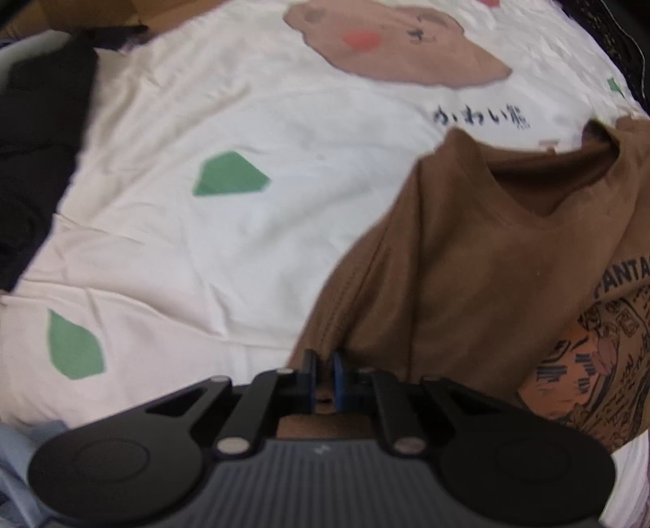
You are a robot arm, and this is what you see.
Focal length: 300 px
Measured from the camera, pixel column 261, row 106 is 22 cm away.
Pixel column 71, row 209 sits 20 cm from the camera.
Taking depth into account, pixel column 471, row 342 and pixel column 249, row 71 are 29 cm apart.
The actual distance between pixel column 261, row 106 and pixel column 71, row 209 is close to 20 cm.
